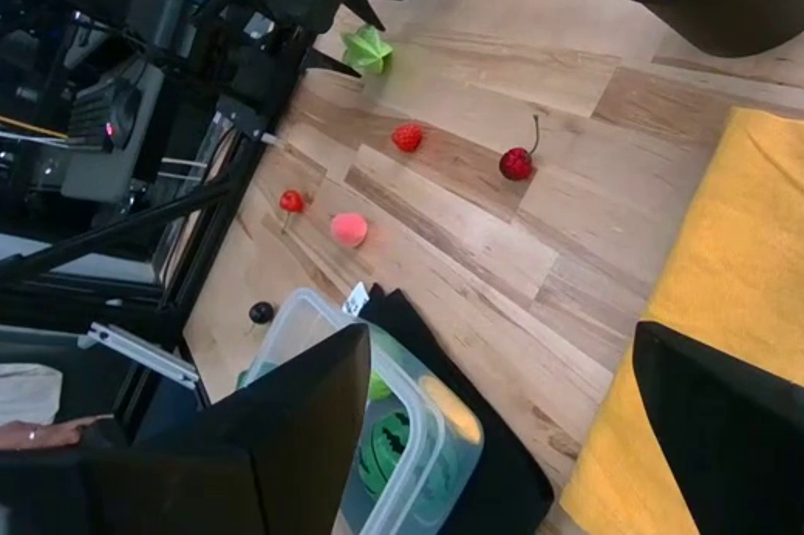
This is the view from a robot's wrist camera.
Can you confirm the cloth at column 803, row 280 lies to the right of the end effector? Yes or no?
yes
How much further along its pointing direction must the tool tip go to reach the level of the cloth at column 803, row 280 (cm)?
about 11.0 cm
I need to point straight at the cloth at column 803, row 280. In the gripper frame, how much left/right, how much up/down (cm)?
right by 14.2 cm, down by 3.2 cm
